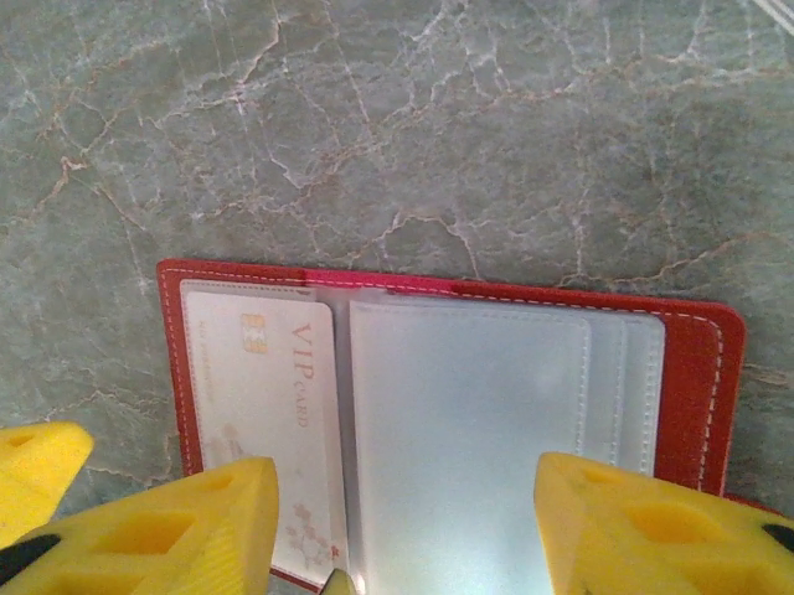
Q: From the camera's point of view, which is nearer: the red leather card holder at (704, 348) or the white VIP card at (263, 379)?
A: The red leather card holder
